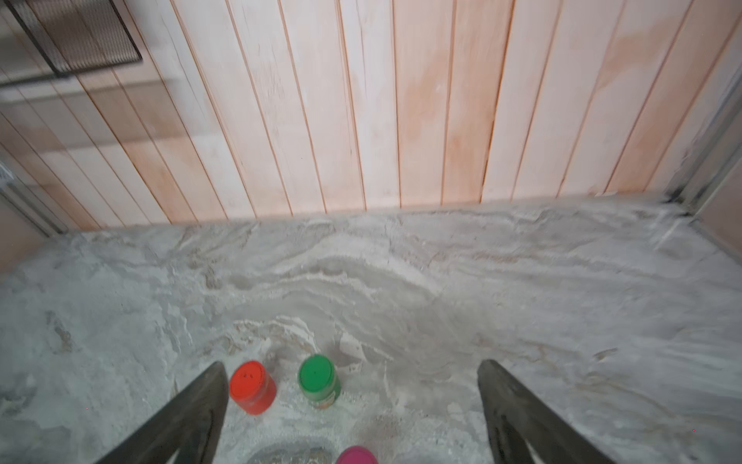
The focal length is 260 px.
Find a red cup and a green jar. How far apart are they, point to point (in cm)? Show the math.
Red cup: at (251, 382), depth ~ 23.6 cm
Green jar: at (318, 376), depth ~ 23.2 cm
Difference in the image plane ~ 6.2 cm
Depth difference = 23.6 - 23.2 = 0.4 cm
Distance = sqrt(difference in the image plane**2 + depth difference**2) = sqrt(6.2**2 + 0.4**2) = 6.2 cm
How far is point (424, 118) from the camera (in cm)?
38.0
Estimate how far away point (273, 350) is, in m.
0.294
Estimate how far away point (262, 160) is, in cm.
46.4
